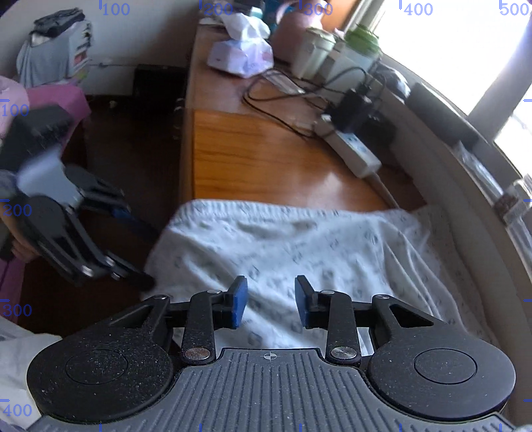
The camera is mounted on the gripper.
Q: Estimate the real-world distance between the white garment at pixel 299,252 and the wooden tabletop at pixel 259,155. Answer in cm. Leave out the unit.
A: 14.4
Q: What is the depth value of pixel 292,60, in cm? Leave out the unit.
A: 60.7
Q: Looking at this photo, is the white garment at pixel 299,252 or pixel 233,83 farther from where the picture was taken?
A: pixel 233,83
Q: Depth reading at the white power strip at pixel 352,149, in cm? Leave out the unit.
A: 35.6
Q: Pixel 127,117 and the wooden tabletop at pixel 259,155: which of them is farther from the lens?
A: pixel 127,117
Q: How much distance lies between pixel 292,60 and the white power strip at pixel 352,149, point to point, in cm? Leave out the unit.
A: 44.2
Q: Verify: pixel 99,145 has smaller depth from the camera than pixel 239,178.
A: No.
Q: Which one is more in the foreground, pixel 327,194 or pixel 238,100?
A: pixel 327,194
